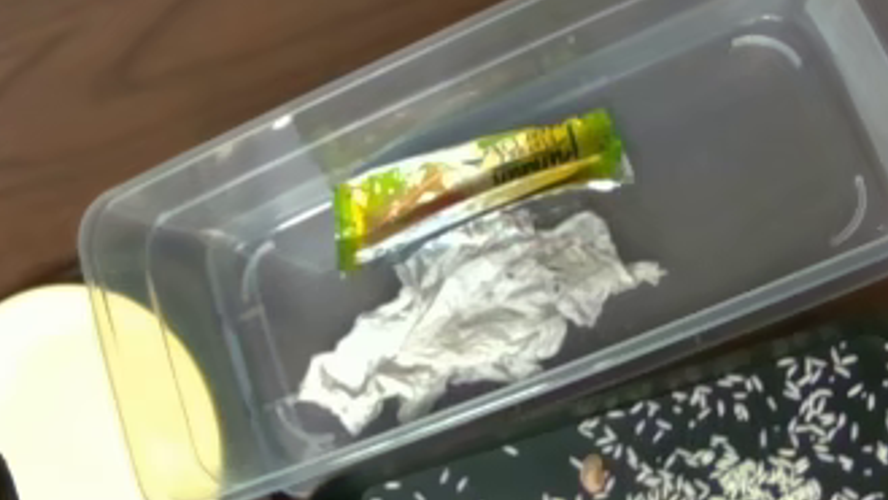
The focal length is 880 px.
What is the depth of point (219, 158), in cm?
36.0
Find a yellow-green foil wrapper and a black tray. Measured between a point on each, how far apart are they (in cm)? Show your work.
Yellow-green foil wrapper: pixel (438, 187), depth ~ 39.6 cm
Black tray: pixel (462, 455), depth ~ 39.4 cm
Gap across the image ~ 12.1 cm
Depth gap = 39.6 - 39.4 = 0.2 cm
Distance = sqrt(gap across the image**2 + depth gap**2) = sqrt(12.1**2 + 0.2**2) = 12.1 cm
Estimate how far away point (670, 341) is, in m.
0.339
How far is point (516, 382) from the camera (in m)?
0.371
